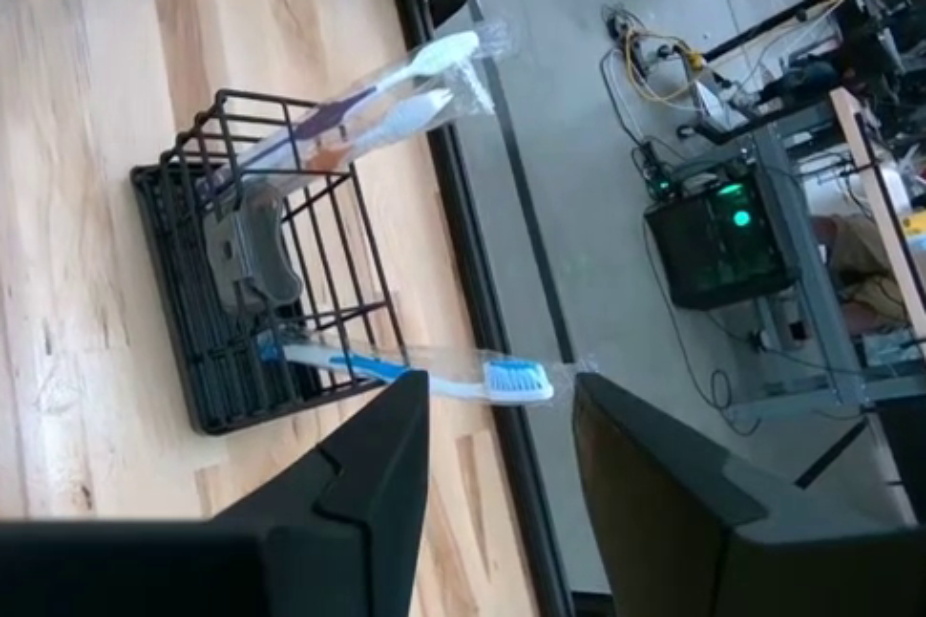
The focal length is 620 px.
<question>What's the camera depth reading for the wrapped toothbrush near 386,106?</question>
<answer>27.3 cm</answer>
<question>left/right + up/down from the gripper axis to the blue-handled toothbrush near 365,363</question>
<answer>5.0 cm left / 8.9 cm down</answer>
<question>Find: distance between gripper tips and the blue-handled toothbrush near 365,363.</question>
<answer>21.3 cm</answer>
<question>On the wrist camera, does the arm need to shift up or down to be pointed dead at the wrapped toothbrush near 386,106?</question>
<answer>Up</answer>
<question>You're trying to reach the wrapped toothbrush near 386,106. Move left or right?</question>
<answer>Left</answer>
